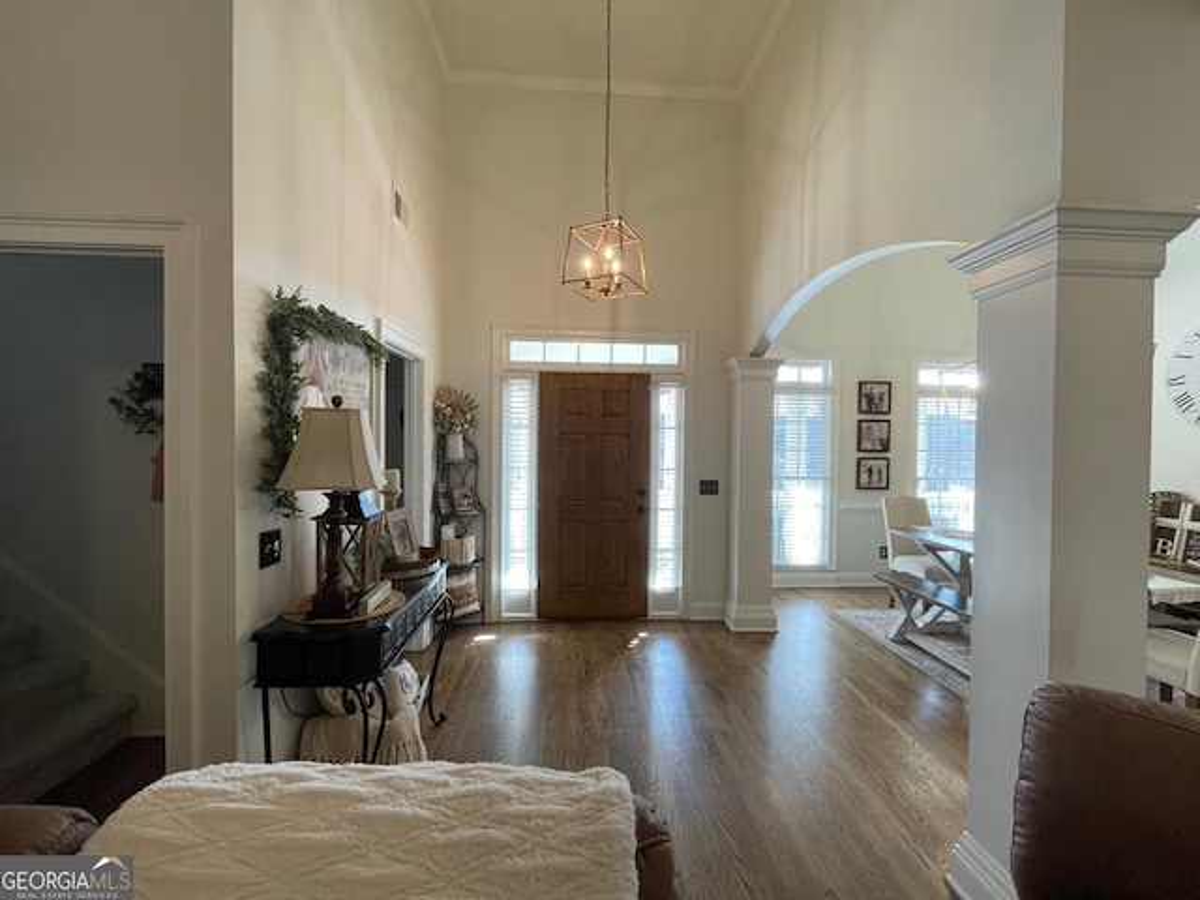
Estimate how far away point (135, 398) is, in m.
2.62
